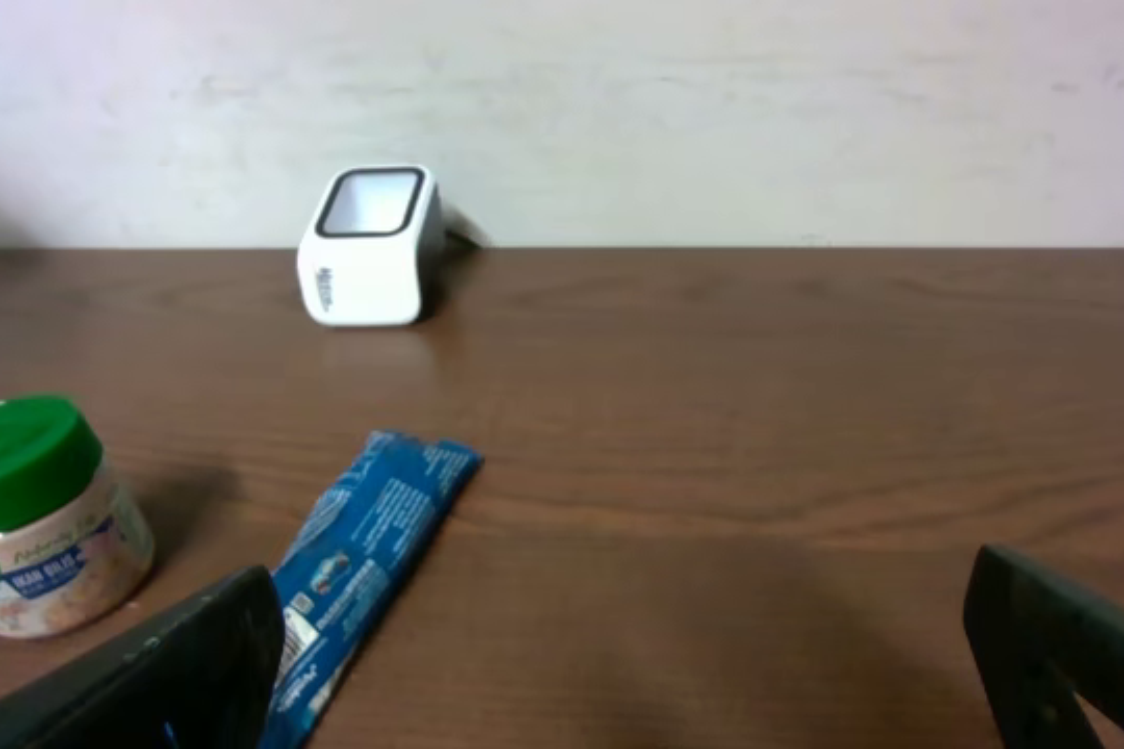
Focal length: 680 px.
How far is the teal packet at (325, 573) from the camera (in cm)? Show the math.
Real size ≈ 4.5 cm
Edge pixels: (288, 550), (383, 610)
Size in the image = √((383 − 288)² + (610 − 550)²) = 112 px
Depth = focal length × real size / size in the image = 680 × 4.5 / 112 = 27.3 cm
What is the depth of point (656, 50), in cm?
50.6
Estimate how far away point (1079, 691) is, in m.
0.072
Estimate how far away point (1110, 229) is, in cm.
54.2
